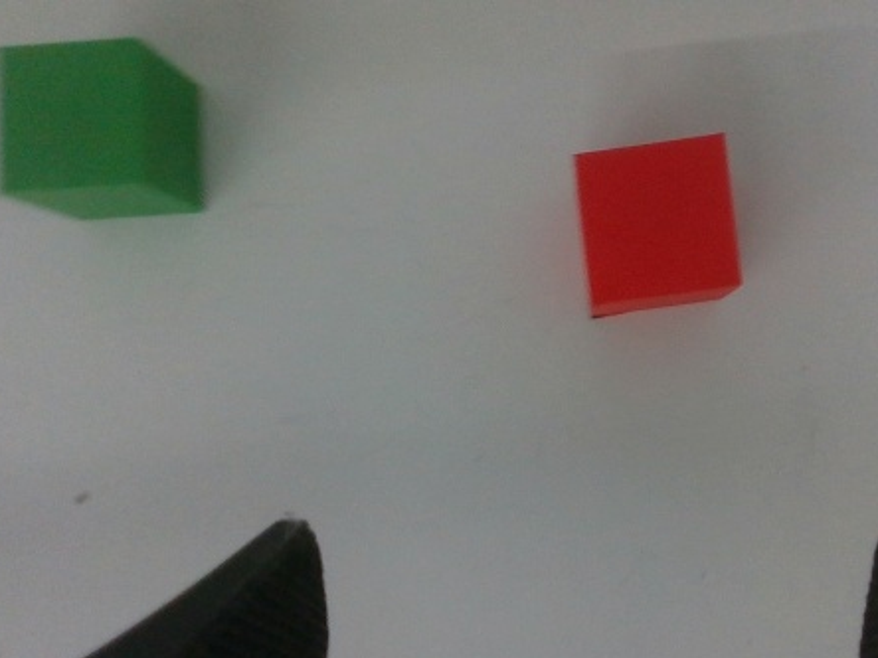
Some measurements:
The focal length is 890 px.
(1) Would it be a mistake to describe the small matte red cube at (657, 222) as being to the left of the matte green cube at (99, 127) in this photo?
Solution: yes
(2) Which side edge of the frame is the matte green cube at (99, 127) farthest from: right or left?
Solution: right
